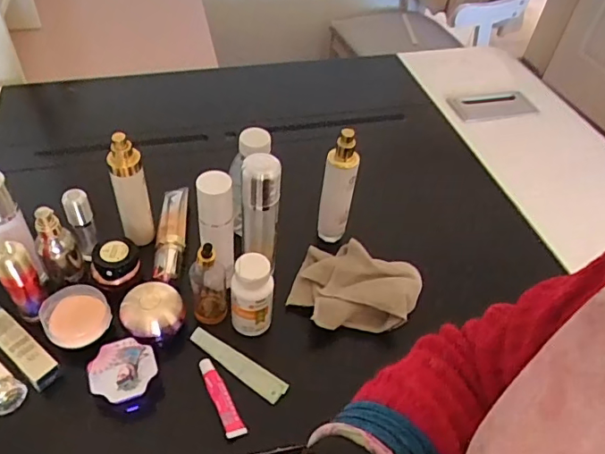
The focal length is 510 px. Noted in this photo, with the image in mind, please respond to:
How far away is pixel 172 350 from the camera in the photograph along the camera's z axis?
0.620 meters

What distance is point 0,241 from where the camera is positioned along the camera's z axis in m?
0.578

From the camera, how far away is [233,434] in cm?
54.6

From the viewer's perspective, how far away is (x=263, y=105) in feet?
3.270

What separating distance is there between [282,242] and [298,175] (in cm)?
16.6

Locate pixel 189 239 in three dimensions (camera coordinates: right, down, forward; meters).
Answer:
(-0.164, 0.018, 0.724)

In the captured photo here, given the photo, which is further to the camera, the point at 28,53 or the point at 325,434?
the point at 28,53

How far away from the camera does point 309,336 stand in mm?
647

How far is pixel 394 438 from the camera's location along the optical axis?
288 mm

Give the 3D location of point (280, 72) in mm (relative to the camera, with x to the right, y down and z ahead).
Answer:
(-43, -292, 956)

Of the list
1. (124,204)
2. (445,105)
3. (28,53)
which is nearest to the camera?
(124,204)

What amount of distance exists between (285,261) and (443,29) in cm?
141.8

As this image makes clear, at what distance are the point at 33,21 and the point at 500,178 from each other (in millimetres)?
1141

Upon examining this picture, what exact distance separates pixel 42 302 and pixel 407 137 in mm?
718

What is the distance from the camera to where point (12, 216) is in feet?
1.874

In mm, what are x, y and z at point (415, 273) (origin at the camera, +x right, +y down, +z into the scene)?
(148, 61, 681)

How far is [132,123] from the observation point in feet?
3.230

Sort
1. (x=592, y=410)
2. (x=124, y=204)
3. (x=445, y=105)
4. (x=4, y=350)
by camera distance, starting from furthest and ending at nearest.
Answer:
1. (x=445, y=105)
2. (x=124, y=204)
3. (x=4, y=350)
4. (x=592, y=410)

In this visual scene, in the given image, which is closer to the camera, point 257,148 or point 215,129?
point 257,148

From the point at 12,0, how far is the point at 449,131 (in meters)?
1.015

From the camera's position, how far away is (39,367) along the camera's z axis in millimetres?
558

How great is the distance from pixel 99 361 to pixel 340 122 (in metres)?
0.633

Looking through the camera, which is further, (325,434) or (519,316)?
(519,316)
